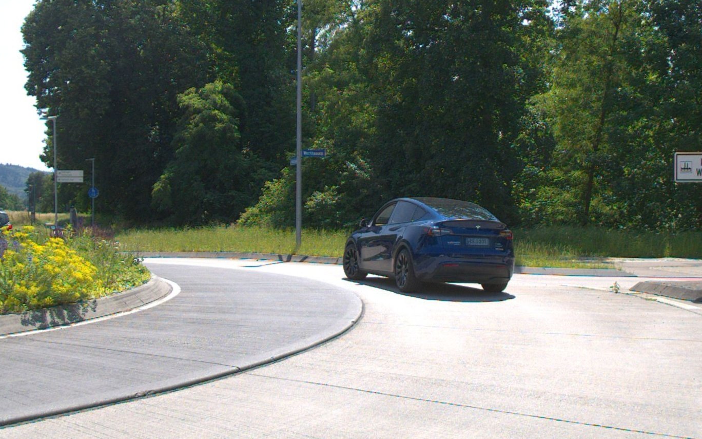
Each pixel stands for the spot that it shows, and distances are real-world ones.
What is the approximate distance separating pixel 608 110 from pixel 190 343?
28748 mm

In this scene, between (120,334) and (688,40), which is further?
(688,40)

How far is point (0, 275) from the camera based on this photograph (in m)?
9.58

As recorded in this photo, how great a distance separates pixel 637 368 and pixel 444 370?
1.97 meters

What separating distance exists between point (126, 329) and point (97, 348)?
102 centimetres

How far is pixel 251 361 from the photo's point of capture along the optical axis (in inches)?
294

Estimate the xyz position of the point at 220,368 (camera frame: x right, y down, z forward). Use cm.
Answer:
(-112, 121, 714)

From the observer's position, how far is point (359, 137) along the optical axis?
1556 inches

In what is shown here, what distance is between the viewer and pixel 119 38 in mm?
52457

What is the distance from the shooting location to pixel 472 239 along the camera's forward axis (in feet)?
44.1

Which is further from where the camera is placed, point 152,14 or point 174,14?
point 174,14

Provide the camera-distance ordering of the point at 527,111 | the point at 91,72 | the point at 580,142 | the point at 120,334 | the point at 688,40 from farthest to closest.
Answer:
the point at 91,72 > the point at 580,142 > the point at 527,111 > the point at 688,40 > the point at 120,334

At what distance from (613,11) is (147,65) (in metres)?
36.0

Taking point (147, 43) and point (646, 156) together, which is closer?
point (646, 156)

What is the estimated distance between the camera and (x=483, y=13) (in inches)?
1340

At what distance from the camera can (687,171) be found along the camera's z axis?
48.6 ft

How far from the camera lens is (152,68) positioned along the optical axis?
186 ft

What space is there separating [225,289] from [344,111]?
122 ft

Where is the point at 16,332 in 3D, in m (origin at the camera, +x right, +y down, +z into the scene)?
(-3.50, 1.13, 8.74)

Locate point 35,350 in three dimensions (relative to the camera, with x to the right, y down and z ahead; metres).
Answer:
(-2.96, 1.17, 7.84)

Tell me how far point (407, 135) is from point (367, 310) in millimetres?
25851

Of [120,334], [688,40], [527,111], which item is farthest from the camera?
[527,111]

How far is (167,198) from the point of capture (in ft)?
152
